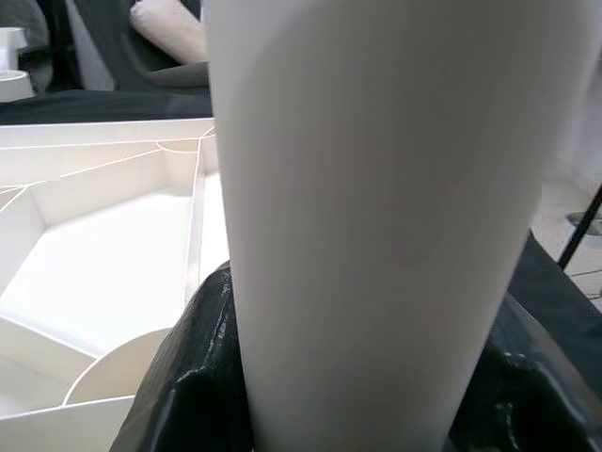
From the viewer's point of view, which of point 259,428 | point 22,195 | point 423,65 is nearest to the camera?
point 423,65

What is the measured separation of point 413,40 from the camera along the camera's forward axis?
0.040 m

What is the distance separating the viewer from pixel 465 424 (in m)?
0.062

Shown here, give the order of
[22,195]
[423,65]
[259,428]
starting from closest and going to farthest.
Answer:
[423,65] → [259,428] → [22,195]

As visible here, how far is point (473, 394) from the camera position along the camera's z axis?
2.37 inches

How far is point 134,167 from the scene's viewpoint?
0.961ft

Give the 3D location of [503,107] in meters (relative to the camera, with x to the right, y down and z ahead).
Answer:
(0.023, -0.013, 0.044)

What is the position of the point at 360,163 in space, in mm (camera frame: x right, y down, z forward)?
(7, -7, 47)

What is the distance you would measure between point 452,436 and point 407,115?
53 millimetres

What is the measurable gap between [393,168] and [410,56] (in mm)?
13

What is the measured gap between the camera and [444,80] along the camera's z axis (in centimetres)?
4.2

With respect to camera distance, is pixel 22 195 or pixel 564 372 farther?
pixel 22 195

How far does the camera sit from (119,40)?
0.877 meters

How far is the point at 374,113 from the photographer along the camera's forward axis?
4.4 centimetres

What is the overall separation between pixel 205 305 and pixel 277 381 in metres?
0.019

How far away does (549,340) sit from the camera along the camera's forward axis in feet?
0.204

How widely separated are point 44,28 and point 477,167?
1078 mm

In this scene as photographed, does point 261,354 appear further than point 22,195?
No

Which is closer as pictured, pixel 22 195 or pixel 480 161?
pixel 480 161

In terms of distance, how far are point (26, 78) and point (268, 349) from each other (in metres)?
0.668

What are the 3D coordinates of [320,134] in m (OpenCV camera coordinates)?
(0.002, -0.011, 0.047)

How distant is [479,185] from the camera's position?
0.158 feet
